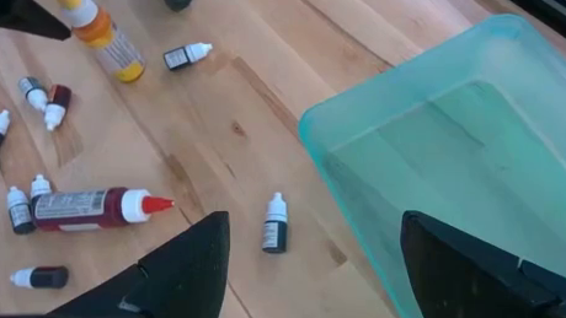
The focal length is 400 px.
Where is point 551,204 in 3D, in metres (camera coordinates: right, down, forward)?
(0.206, 0.035, 0.301)

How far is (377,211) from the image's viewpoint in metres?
0.322

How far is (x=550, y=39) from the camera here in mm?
356

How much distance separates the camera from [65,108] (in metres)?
0.418

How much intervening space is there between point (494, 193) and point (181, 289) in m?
0.303

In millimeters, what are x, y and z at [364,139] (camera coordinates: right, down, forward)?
(71, -17, 349)

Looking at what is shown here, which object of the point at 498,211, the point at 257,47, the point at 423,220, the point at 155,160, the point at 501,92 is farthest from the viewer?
the point at 257,47

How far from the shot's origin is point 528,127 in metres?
0.327

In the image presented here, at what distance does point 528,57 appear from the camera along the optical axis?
351mm

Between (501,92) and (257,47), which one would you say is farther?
(257,47)

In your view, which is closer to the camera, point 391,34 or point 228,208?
point 228,208

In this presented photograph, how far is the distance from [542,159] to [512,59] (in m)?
0.096

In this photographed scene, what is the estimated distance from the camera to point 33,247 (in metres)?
0.364

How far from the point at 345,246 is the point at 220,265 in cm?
23.3

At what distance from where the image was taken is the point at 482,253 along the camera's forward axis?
0.080 metres

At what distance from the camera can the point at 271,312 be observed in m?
0.306

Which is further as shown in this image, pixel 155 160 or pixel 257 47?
pixel 257 47

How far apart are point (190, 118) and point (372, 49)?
0.616ft

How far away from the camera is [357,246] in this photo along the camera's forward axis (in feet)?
1.031

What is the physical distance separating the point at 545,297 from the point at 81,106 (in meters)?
0.445

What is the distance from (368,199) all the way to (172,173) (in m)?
0.178

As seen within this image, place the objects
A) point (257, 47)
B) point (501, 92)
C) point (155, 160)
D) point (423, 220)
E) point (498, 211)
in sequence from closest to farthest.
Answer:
point (423, 220) < point (498, 211) < point (501, 92) < point (155, 160) < point (257, 47)

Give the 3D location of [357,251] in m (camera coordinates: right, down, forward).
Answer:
(0.059, 0.073, 0.313)
